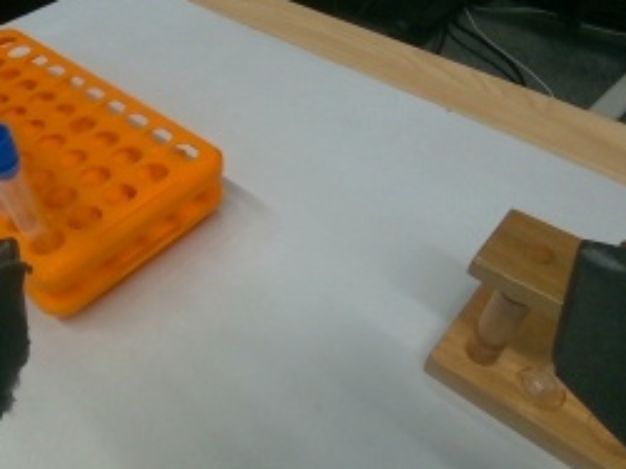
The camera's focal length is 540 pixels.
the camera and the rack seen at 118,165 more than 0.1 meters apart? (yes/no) yes
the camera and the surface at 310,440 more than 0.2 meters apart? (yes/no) yes
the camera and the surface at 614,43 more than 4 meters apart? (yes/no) no
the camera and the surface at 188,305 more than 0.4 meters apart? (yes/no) no
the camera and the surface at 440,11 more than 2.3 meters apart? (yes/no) no
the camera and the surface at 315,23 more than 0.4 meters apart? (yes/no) yes
